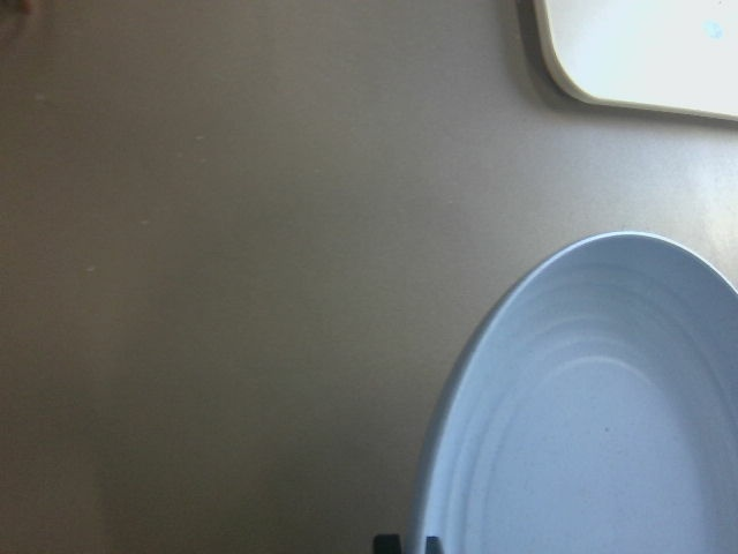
From the camera's viewpoint, the closer of the spot at x=567, y=219 and the spot at x=198, y=411 is the spot at x=198, y=411.
The depth of the spot at x=634, y=111 is 14.0 inches.
The camera sees the spot at x=96, y=324 at a depth of 7.5 inches.
The spot at x=99, y=451 appears at a camera distance of 7.3 inches.
The spot at x=585, y=396 appears at a camera distance of 7.8 inches.
